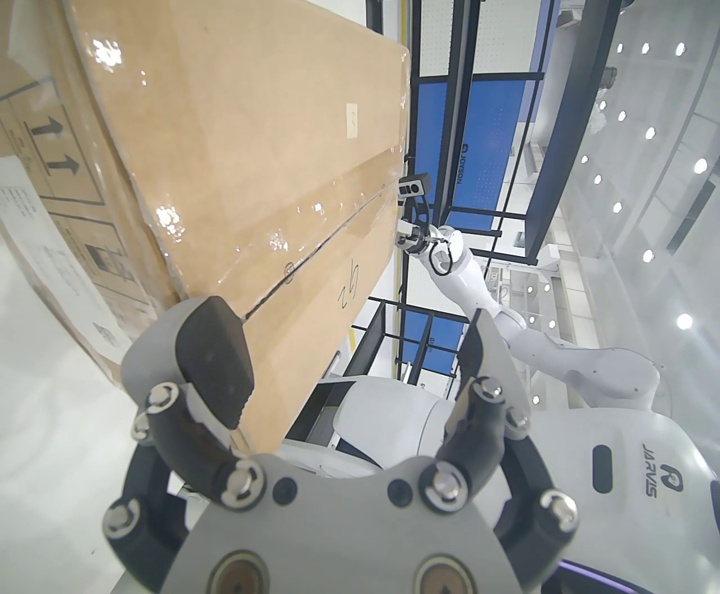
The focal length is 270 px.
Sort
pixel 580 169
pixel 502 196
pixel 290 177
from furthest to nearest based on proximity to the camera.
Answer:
1. pixel 580 169
2. pixel 502 196
3. pixel 290 177

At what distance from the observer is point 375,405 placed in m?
0.575

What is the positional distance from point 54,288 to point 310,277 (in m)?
0.143

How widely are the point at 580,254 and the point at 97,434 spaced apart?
5837 millimetres

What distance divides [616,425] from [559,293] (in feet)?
15.651

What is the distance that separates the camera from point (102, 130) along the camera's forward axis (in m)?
0.061

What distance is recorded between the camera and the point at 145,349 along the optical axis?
0.078 metres

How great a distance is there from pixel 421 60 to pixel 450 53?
2.135 meters

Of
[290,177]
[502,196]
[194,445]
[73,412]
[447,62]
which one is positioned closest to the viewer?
[194,445]

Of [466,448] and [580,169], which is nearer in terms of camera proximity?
[466,448]

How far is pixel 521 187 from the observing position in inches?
109.90

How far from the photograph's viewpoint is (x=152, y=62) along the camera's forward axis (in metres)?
0.065

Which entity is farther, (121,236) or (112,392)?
(112,392)

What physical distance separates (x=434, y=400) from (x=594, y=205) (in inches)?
227.25

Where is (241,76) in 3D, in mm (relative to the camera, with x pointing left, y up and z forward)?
(36, 80, 91)

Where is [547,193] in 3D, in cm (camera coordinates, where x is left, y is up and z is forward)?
(-65.2, 34.9, 83.4)

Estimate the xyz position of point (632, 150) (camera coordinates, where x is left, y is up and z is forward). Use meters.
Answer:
(-4.168, 2.186, 3.501)

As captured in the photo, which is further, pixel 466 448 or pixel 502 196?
pixel 502 196

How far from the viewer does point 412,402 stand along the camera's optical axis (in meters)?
0.555

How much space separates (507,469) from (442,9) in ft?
9.920

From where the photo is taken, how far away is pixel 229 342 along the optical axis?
3.66 inches

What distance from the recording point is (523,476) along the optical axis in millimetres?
69

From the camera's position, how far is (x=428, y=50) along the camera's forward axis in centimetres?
212.7
